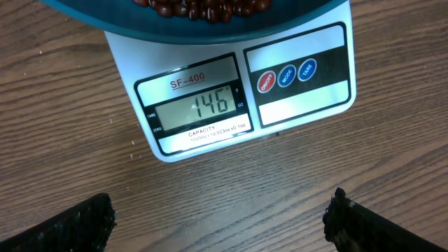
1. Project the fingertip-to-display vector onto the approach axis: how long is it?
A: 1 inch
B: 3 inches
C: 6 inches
B
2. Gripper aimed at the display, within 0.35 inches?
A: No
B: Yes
A
